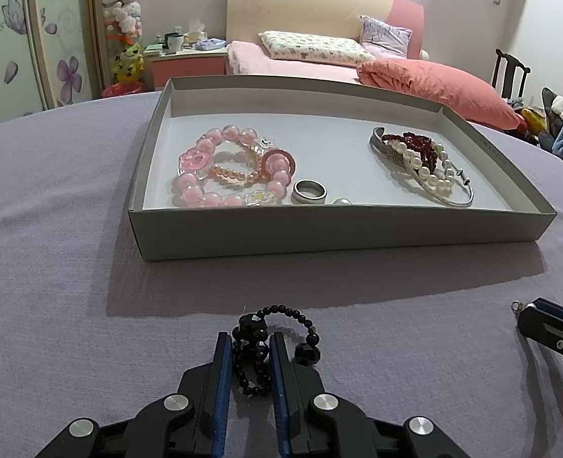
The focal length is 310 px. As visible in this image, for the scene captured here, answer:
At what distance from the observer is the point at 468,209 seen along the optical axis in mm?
163

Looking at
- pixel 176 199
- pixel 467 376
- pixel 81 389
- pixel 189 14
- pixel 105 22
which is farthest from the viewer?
pixel 189 14

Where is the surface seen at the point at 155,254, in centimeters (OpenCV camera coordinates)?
(-6.2, 1.2, 14.5)

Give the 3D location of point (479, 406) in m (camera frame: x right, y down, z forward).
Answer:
(0.101, 0.082, 0.112)

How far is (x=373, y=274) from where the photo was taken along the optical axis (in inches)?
6.42

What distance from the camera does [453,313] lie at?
151 mm

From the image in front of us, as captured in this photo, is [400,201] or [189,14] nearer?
[400,201]

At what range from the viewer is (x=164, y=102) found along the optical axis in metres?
0.240

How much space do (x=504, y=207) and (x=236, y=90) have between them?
0.929 ft

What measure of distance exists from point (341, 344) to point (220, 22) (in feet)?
7.195

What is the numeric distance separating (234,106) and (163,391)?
0.261 m

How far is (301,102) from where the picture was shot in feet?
0.996

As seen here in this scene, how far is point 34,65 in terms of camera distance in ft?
2.914

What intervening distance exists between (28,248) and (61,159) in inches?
4.12

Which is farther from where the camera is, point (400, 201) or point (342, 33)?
point (342, 33)

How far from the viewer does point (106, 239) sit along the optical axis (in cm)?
15.6

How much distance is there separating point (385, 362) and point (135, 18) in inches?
82.39

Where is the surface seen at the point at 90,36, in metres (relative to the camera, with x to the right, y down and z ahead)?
(-1.159, -1.293, 1.431)

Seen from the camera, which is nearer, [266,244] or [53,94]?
[266,244]

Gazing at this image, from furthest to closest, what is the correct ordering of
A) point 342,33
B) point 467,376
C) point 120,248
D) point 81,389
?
point 342,33
point 120,248
point 467,376
point 81,389

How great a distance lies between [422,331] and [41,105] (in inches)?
61.54

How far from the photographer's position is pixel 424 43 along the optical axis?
2.039 meters

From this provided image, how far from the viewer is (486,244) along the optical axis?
0.656ft
